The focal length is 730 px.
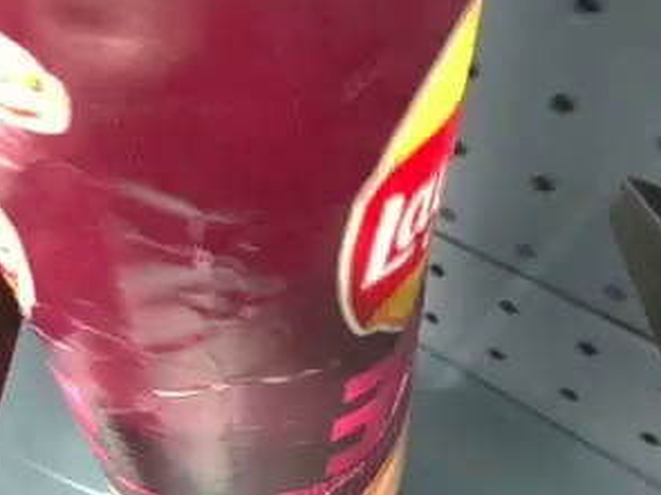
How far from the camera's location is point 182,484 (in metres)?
0.106

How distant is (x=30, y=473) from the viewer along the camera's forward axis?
0.825 ft

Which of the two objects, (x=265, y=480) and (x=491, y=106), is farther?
(x=491, y=106)

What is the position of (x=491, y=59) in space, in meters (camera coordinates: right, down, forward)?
(0.040, -0.048, 0.187)

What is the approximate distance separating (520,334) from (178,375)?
178mm

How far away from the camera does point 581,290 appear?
0.714 feet

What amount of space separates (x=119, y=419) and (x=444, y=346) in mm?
190

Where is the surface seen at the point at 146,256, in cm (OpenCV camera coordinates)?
(-1.8, 0.1, 7.0)

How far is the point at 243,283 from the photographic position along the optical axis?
74 mm

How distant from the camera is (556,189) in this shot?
0.659ft

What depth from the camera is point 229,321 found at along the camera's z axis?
0.079 m

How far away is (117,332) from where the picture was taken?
0.264ft

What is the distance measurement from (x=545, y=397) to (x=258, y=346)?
0.194 meters

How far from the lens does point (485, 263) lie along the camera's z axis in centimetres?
23.6

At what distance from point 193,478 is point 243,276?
44 millimetres

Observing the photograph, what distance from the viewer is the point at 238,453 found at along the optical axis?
99mm

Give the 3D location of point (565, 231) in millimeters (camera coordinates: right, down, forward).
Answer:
(64, -5, 208)

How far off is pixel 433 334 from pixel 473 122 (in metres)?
0.098

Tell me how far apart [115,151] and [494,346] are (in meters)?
0.213
